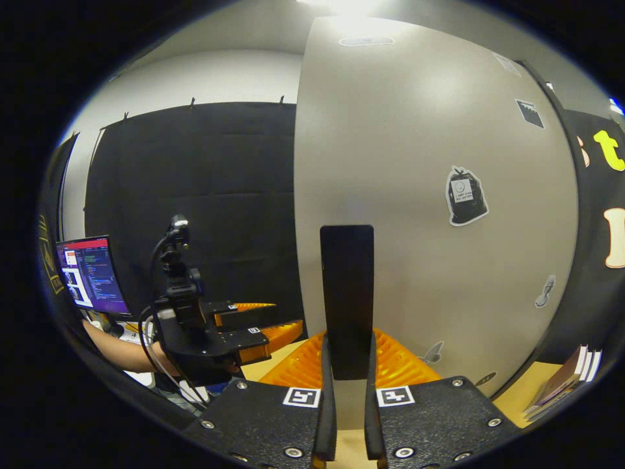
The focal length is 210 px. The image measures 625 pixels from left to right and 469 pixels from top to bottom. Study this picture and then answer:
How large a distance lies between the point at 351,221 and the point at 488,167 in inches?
4.78

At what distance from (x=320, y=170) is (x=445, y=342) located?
0.195 meters

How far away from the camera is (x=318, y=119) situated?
15.9cm

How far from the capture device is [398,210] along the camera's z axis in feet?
0.477

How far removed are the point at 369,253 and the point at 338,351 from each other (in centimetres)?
8.3

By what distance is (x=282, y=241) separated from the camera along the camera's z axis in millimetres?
1213

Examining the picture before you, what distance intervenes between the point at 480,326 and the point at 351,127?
220mm

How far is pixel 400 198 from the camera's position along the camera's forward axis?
5.69 inches

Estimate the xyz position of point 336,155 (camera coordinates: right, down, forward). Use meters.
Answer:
(0.018, -0.073, 0.159)

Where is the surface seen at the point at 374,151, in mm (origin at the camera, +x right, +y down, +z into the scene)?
(47, -76, 150)

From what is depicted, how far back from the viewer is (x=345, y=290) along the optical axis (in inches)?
4.87

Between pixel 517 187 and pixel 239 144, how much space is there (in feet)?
4.481

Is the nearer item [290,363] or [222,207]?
[290,363]

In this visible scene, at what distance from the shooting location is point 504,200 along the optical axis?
0.104 metres

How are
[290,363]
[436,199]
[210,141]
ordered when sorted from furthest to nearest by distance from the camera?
[210,141] → [436,199] → [290,363]

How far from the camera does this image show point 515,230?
3.94 inches

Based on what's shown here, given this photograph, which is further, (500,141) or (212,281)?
(212,281)

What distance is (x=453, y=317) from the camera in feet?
0.407

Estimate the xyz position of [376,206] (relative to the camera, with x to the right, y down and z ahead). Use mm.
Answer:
(48, -24, 151)

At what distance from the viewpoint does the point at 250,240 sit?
1178 millimetres

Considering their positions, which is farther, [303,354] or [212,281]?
[212,281]

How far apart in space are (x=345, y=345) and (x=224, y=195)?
1195mm

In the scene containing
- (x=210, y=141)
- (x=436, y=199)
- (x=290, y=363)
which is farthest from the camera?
(x=210, y=141)
